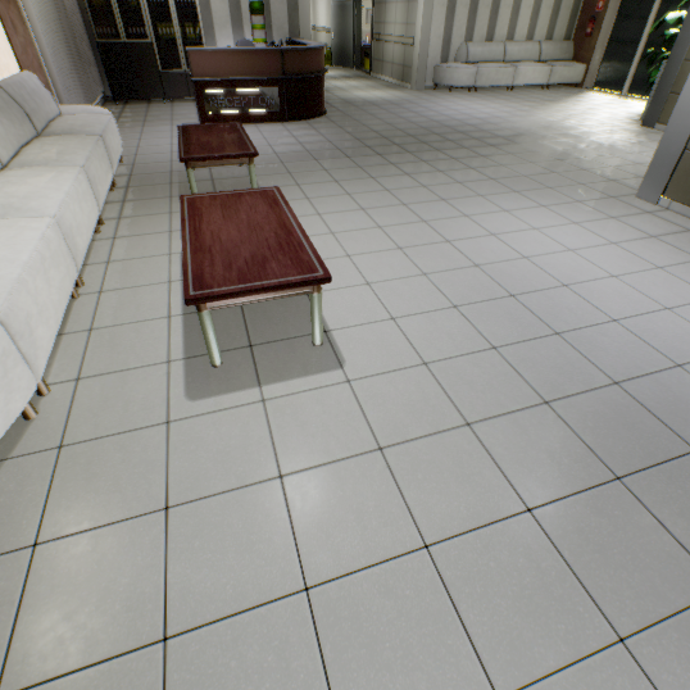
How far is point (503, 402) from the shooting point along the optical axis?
2301 millimetres

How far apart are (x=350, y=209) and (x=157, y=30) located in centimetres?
827

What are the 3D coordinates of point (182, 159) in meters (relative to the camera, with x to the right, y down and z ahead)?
(-1.63, -1.87, 4.11)

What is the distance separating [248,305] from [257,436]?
1.21 metres

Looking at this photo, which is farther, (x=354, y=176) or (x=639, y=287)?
(x=354, y=176)

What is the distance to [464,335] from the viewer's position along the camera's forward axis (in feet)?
9.08

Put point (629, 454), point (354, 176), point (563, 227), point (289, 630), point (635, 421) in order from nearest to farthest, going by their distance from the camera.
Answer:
1. point (289, 630)
2. point (629, 454)
3. point (635, 421)
4. point (563, 227)
5. point (354, 176)

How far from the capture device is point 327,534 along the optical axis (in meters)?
1.73

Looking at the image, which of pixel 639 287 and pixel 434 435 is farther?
pixel 639 287

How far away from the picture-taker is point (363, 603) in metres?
1.53

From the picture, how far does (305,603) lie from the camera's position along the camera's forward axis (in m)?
1.53

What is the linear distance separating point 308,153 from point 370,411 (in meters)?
5.23

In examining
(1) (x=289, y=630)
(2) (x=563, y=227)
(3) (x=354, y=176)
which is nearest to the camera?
(1) (x=289, y=630)

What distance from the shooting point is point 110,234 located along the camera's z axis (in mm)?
3958

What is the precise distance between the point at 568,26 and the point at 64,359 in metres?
15.5

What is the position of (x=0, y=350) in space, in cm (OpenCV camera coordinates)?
(-157, 3, 189)

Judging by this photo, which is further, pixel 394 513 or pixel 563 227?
pixel 563 227

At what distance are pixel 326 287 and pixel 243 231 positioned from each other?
78 centimetres

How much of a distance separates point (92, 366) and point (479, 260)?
120 inches

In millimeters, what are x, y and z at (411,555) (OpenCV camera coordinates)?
(265, 843, 1662)

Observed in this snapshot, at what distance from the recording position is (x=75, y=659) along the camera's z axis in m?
1.40

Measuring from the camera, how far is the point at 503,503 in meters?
1.84

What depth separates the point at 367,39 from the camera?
1883 centimetres
